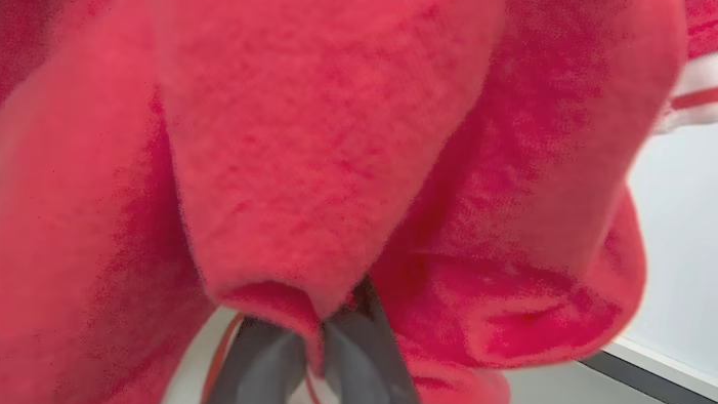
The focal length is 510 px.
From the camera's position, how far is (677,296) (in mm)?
625

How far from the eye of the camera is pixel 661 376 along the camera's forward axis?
67.3cm

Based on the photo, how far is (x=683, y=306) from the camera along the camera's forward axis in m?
0.62

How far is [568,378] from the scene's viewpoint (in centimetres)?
72.2

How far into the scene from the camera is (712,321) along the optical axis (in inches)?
24.05

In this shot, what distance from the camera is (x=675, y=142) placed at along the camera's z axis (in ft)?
1.85

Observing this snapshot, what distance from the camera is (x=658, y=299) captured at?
639 mm
